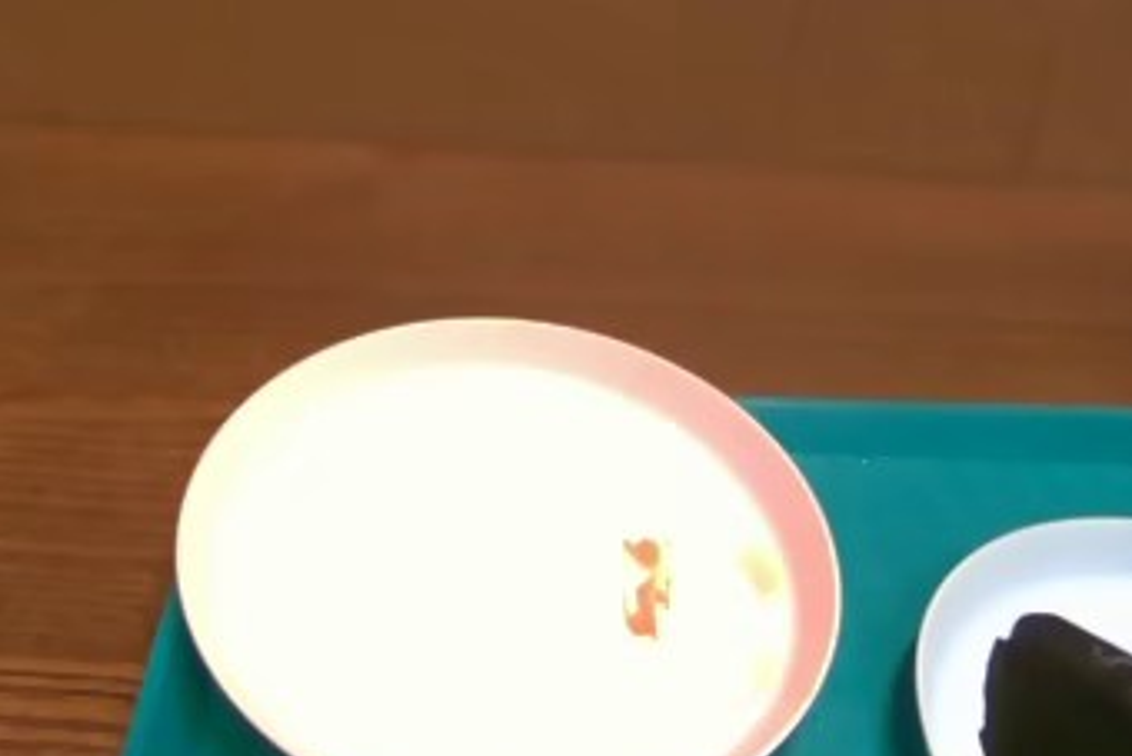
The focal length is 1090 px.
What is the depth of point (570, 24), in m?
0.588
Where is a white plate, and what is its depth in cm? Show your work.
Position in the image: (524, 687)
Endpoints: (178, 576), (837, 576)
Span in the image = 837 − 178 = 659 px
True span ≈ 18.3 cm
Depth = focal length × true span / span in the image = 1090 × 18.3 / 659 = 30.3 cm
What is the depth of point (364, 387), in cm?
36.3
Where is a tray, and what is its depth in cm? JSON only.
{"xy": [933, 477], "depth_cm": 38.3}
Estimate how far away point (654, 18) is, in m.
0.586
